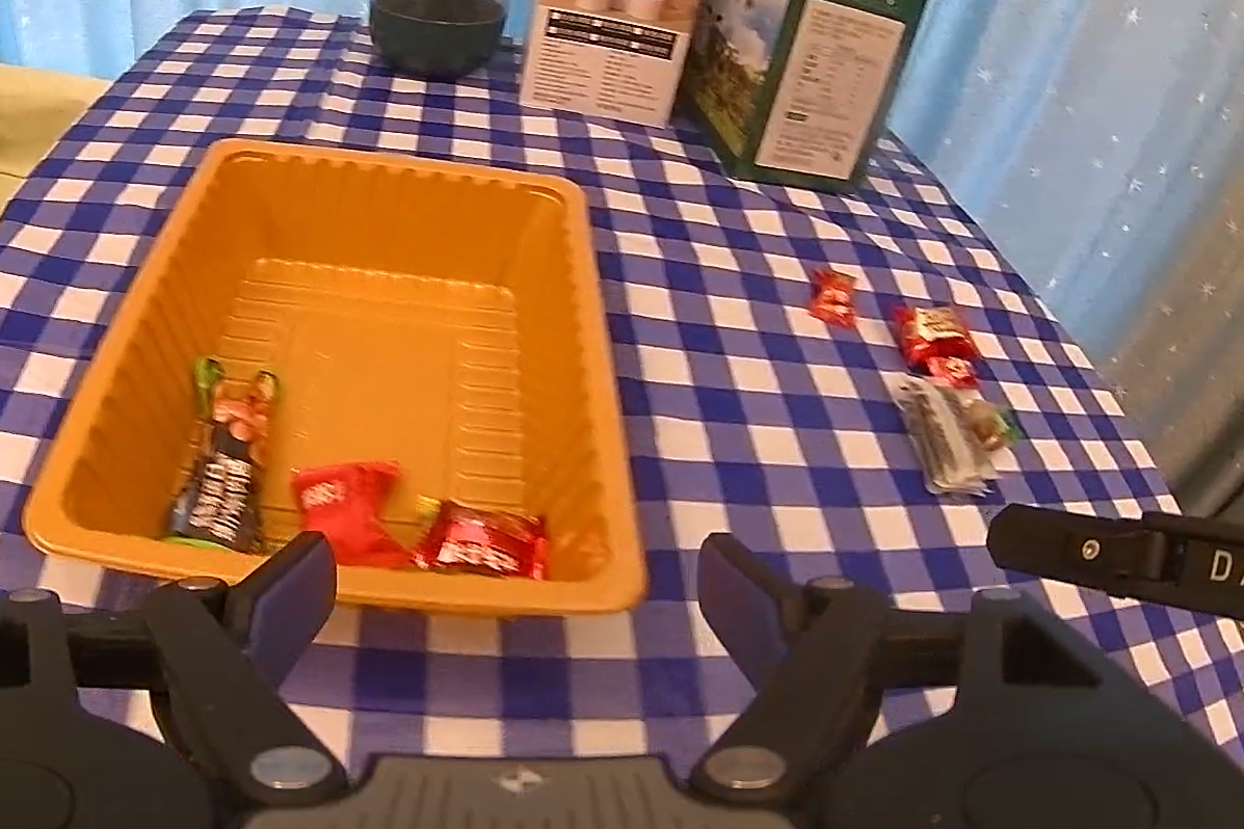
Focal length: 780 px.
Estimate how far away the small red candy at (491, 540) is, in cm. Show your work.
True size ≈ 4.9 cm
Endpoints: (424, 534), (547, 545)
Size in pixels = √((547 - 424)² + (545 - 534)²) = 123 px
Depth = focal length × true size / size in pixels = 780 × 4.9 / 123 = 31.1 cm
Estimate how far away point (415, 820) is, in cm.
5.4
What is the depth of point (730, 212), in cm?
56.5
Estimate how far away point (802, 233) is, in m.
0.559
